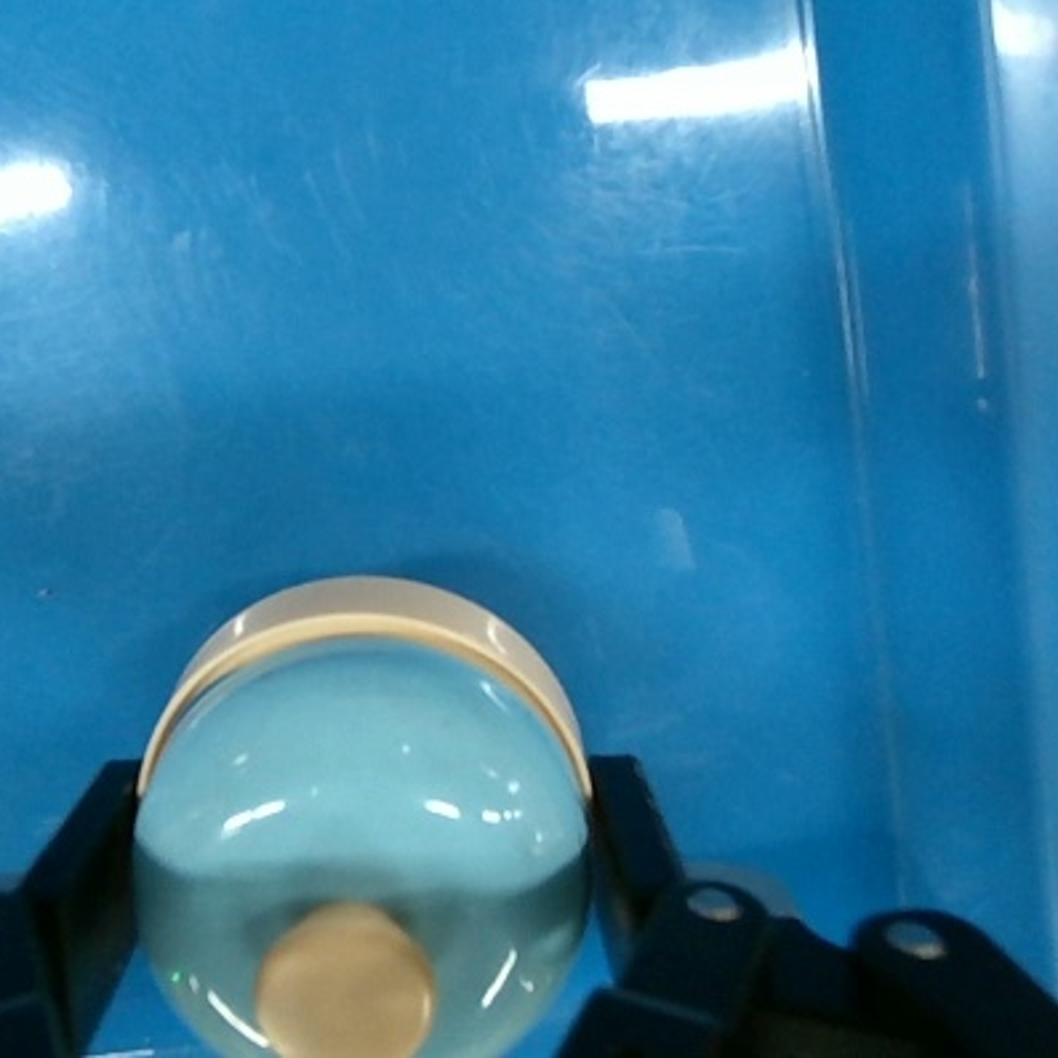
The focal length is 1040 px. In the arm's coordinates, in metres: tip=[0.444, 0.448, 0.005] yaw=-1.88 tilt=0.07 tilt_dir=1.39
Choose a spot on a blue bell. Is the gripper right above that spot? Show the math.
Blue bell: pixel (366, 806)
Where the gripper would land: (369, 797)
Error right in the picture ≈ 0.006 m
Error up in the picture ≈ 0.023 m
Picture right, in the arm's axes = (cos(yaw), sin(yaw)) = (cos(-1.88), sin(-1.88)) = (-0.304, -0.953)
Picture up, in the arm's axes = (-sin(yaw), cos(yaw)) = (0.953, -0.304)
Move = error right × picture right + error up × picture up = 0.006 × (-0.304, -0.953) + 0.023 × (0.953, -0.304) = (0.020, -0.013) m
Goal = tip + move = (0.444, 0.448) + (0.020, -0.013) = (0.464, 0.435) m
Distance to move = √(0.020² + (-0.013)²) = 0.024 m
Lined up (within 0.02 m)? 0.024 ≥ 0.02, so no
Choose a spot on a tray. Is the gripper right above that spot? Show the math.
Tray: pixel (379, 126)
Where the gripper would land: (369, 797)
Error right in the picture ≈ 0.004 m
Error up in the picture ≈ 0.104 m
Picture right, in the arm's axes = (cos(yaw), sin(yaw)) = (cos(-1.88), sin(-1.88)) = (-0.304, -0.953)
Picture up, in the arm's axes = (-sin(yaw), cos(yaw)) = (0.953, -0.304)
Move = error right × picture right + error up × picture up = 0.004 × (-0.304, -0.953) + 0.104 × (0.953, -0.304) = (0.098, -0.035) m
Goal = tip + move = (0.444, 0.448) + (0.098, -0.035) = (0.542, 0.413) m
Distance to move = √(0.098² + (-0.035)²) = 0.104 m
Lined up (within 0.02 m)? 0.104 ≥ 0.02, so no
